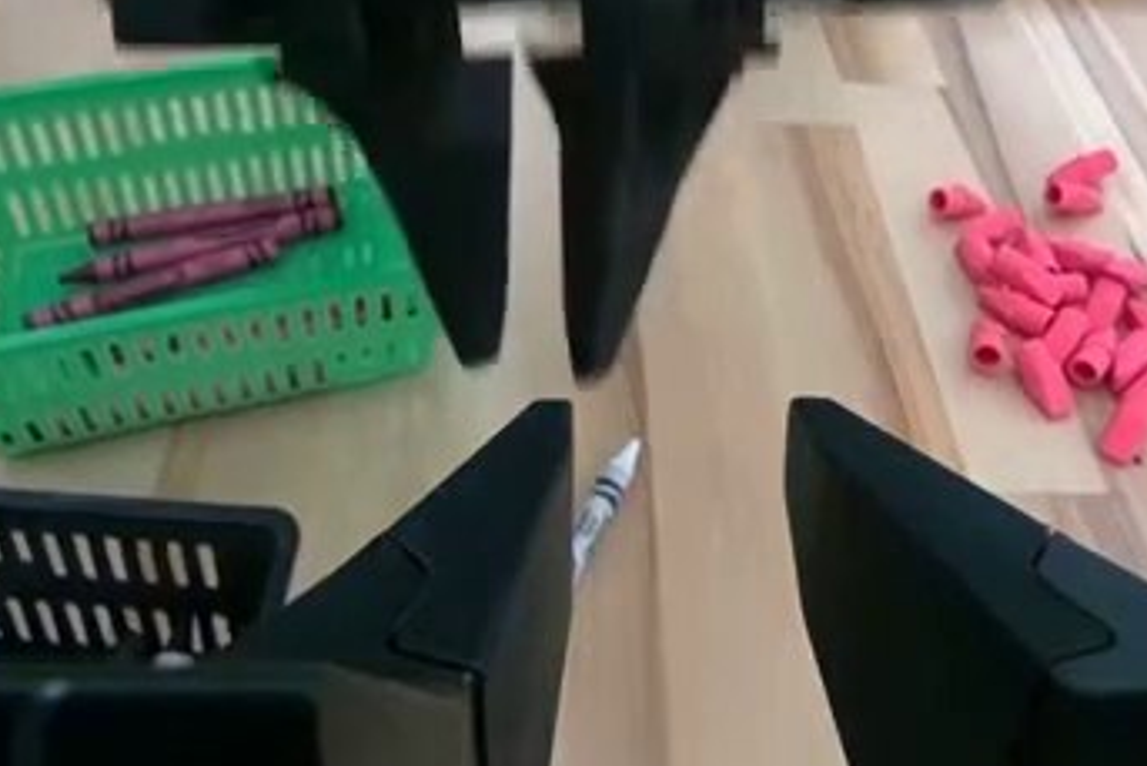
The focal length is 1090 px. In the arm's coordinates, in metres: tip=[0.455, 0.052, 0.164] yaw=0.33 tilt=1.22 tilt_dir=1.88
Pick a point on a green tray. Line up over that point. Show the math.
Green tray: at (162, 262)
Spot straight below the gripper: below the image
Offset right in the image ≈ -0.144 m
Offset up in the image ≈ 0.195 m
Image right, in the arm's axes = (cos(yaw), sin(yaw)) = (cos(0.33), sin(0.33)) = (0.946, 0.324)
Image up, in the arm's axes = (-sin(yaw), cos(yaw)) = (-0.324, 0.946)
Move = offset right * image right + offset up * image up = -0.144 * (0.946, 0.324) + 0.195 * (-0.324, 0.946) = (-0.199, 0.138) m
New position = tip + move = (0.455, 0.052) + (-0.199, 0.138) = (0.256, 0.190) m
Distance to move = sqrt((-0.199)^2 + 0.138^2) = 0.242 m
Lined up before moving (within 0.02 m)? 0.242 >= 0.02, so no
